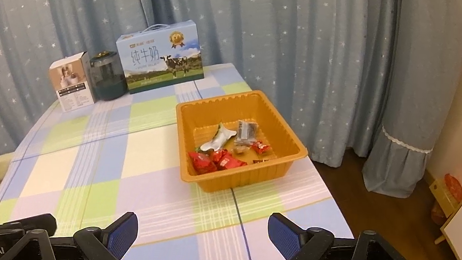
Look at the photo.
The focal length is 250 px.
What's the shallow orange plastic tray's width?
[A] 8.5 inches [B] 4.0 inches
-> [A] 8.5 inches
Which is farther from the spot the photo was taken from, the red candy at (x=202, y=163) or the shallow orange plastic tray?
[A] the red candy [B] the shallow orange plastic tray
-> [B] the shallow orange plastic tray
